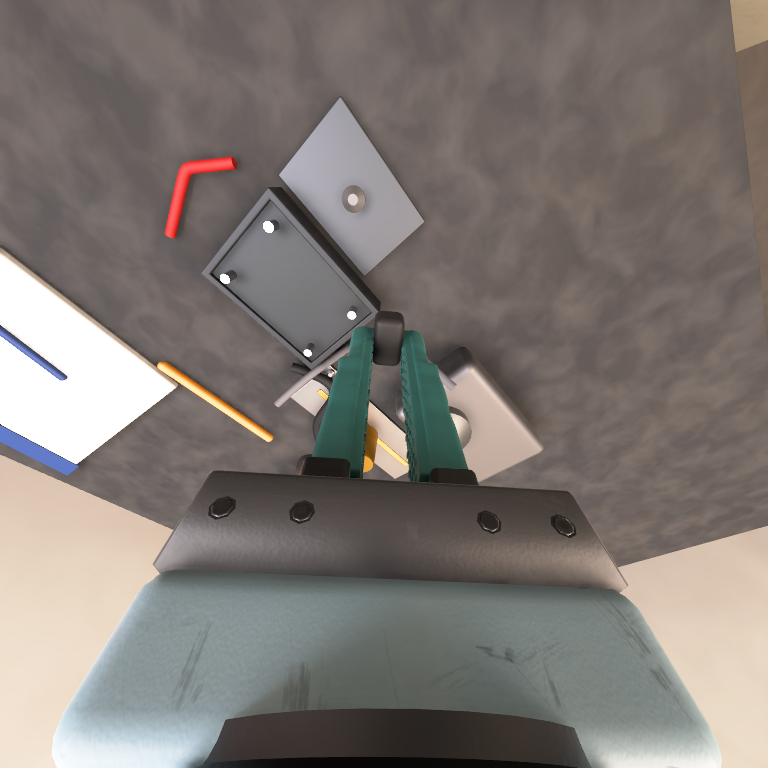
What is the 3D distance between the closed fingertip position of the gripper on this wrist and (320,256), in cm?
18.9

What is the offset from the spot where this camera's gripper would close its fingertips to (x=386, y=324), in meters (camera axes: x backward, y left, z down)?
(0.022, 0.000, -0.006)

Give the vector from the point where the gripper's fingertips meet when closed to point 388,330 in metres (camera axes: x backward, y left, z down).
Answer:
(0.021, -0.001, -0.003)

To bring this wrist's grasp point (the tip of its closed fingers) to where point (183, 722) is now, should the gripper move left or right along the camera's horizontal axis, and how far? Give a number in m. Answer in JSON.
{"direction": "left", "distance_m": 0.025}

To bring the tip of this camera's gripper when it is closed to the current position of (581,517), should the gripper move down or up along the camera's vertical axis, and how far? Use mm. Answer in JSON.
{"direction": "down", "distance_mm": 52}

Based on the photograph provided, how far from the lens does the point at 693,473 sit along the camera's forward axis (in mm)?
548

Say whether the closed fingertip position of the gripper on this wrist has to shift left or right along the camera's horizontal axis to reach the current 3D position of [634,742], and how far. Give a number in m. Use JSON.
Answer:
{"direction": "right", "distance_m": 0.028}

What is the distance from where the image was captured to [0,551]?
0.714 m

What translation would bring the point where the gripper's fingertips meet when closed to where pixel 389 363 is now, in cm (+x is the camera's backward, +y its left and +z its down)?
(0.9, -0.1, 1.3)

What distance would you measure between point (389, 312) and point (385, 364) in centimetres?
2.8

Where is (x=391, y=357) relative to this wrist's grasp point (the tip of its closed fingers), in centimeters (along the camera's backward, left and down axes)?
(1.2, -0.2, 1.0)

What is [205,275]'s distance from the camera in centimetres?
31.0

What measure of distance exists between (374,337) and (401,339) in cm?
1.4

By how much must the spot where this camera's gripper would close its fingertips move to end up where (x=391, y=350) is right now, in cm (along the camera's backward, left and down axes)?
(1.4, -0.2, 0.7)

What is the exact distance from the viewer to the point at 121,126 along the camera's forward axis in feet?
0.896

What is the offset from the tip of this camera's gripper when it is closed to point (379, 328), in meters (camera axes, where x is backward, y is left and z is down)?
(0.021, 0.004, -0.004)

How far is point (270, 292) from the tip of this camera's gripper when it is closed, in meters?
0.221

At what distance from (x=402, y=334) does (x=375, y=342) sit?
1.5cm

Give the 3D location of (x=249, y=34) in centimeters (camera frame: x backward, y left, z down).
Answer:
(-24.0, 11.2, -29.2)

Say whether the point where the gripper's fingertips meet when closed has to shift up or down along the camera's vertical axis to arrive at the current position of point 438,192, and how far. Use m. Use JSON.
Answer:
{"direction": "up", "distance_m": 0.176}
